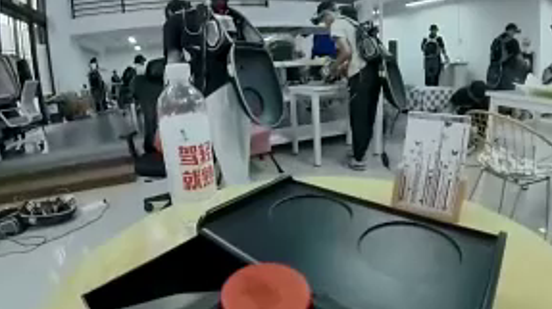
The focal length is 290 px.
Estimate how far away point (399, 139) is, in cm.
348.7
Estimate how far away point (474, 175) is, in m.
2.251
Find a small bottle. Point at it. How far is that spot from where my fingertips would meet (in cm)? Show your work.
Where the fingertips would meet: at (253, 292), depth ~ 10.7 cm
Small bottle: at (183, 108), depth ~ 34.1 cm
Ahead = object depth - fingertip depth = 34.1 - 10.7 = 23.4 cm
Right of the fingertips ~ -9.9 cm
Down from the fingertips ~ -11.1 cm
Total distance = sqrt(ahead**2 + right**2 + down**2) = sqrt(23.4**2 + (-9.9)**2 + (-11.1)**2) = 27.7 cm
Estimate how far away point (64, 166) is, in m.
2.617
